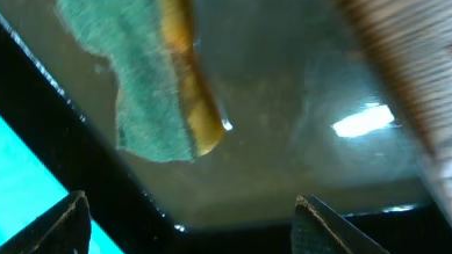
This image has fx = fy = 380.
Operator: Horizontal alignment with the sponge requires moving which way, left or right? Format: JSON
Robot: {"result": "left"}
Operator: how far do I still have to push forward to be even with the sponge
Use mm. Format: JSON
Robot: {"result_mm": 72}
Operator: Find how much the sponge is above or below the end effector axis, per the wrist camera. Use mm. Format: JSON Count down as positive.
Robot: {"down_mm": -33}
